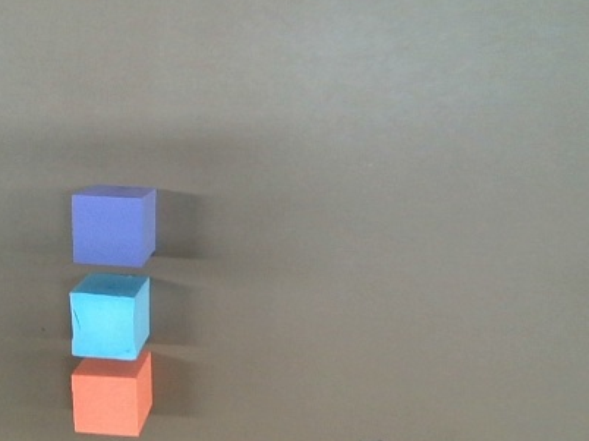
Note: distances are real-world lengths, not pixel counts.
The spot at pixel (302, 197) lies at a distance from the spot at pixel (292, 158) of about 4 centimetres.
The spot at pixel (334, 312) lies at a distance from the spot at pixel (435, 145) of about 18 centimetres.
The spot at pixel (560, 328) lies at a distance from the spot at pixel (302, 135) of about 30 centimetres.
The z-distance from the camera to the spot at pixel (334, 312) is 55 centimetres.
